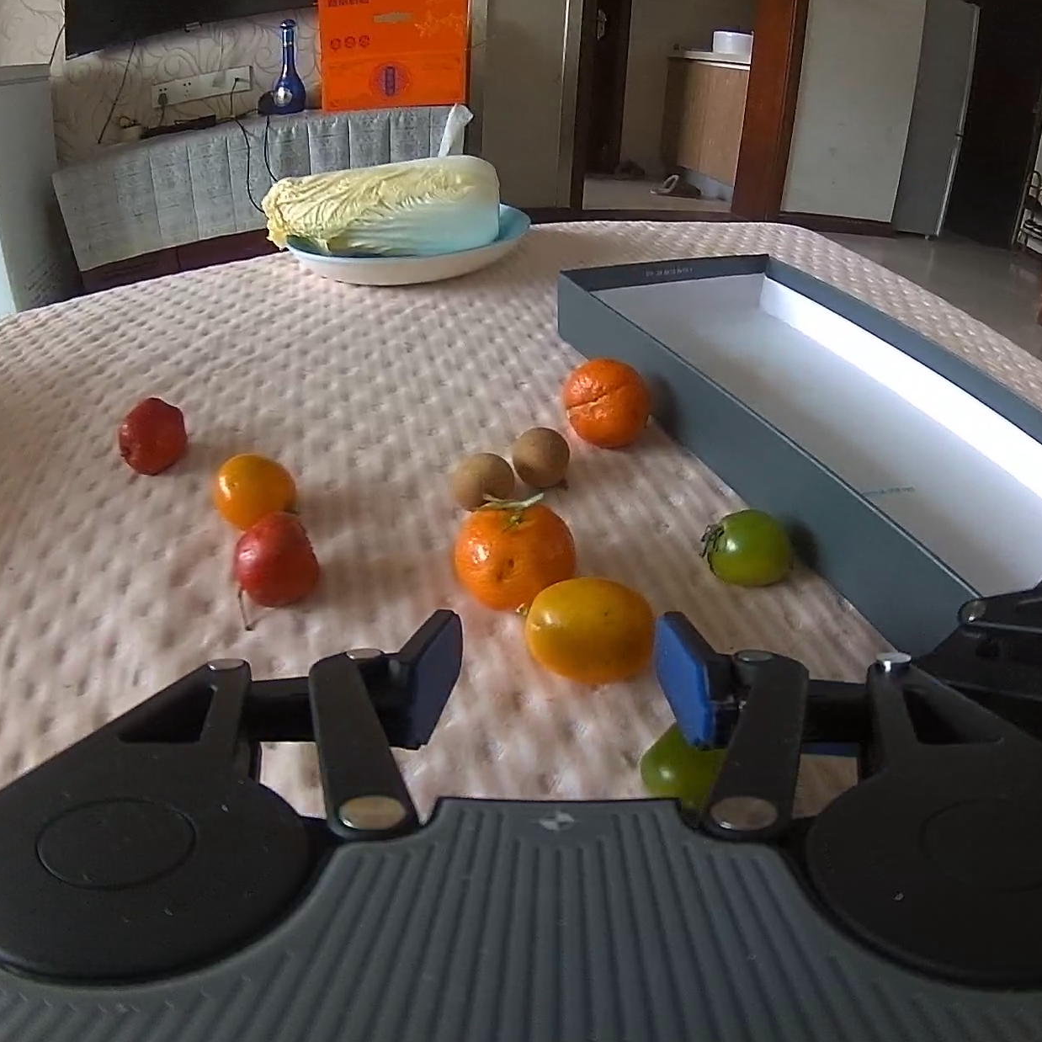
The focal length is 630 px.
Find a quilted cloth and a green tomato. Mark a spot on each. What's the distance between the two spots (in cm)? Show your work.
Quilted cloth: pixel (54, 583), depth ≈ 19.6 cm
Green tomato: pixel (746, 549), depth ≈ 21.6 cm
Difference across the image ≈ 27.7 cm
Depth difference = 21.6 - 19.6 = 2.0 cm
Distance = √(difference across the image² + depth difference²) = √(27.7² + 2.0²) = 27.8 cm
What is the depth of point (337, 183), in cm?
44.2
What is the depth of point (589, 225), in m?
0.618
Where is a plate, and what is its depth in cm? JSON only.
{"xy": [348, 268], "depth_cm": 41.7}
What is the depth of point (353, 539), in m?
0.236
